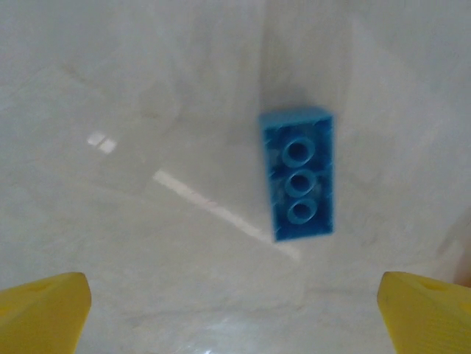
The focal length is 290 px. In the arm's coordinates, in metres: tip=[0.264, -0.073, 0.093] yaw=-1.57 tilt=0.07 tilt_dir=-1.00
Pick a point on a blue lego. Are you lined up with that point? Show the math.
Blue lego: pixel (296, 134)
Going straight down, the gripper lands at: (224, 185)
Offset right in the image ≈ 0.032 m
Offset up in the image ≈ 0.035 m
Image right, in the arm's axes = (cos(yaw), sin(yaw)) = (cos(-1.57), sin(-1.57)) = (0.001, -1.000)
Image up, in the arm's axes = (-sin(yaw), cos(yaw)) = (1.000, 0.001)
Move = offset right · image right + offset up · image up = 0.032 · (0.001, -1.000) + 0.035 · (1.000, 0.001) = (0.035, -0.032) m
New position = tip + move = (0.264, -0.073) + (0.035, -0.032) = (0.299, -0.105) m
Length of the move = √(0.035² + (-0.032)²) = 0.047 m
Lined up (within 0.02 m)? 0.047 ≥ 0.02, so no
